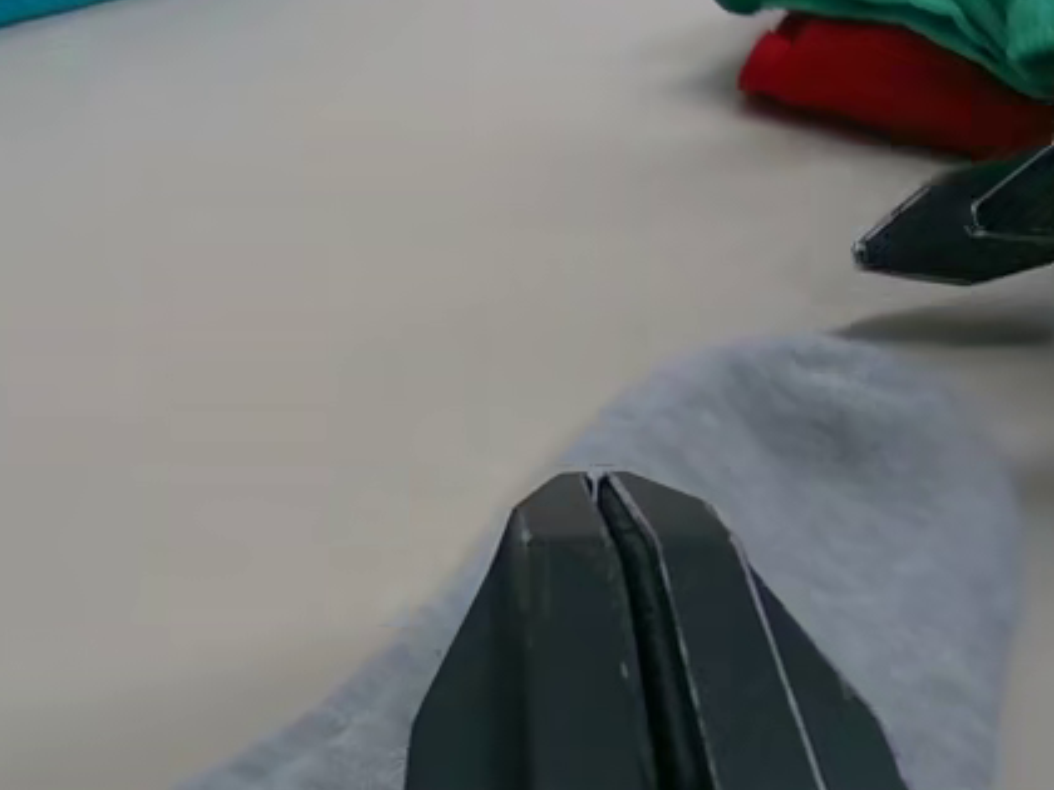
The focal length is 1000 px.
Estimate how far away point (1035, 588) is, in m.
0.16
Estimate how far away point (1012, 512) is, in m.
0.17
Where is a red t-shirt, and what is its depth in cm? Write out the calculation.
Position in the image: (889, 73)
Edges: (888, 137), (913, 34)
Apparent size = √((913 − 888)² + (137 − 34)²) = 106 px
Physical size ≈ 3.3 cm
Distance from the camera = focal length × physical size / apparent size = 1000 × 3.3 / 106 = 31.1 cm
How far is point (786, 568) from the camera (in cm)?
14.5
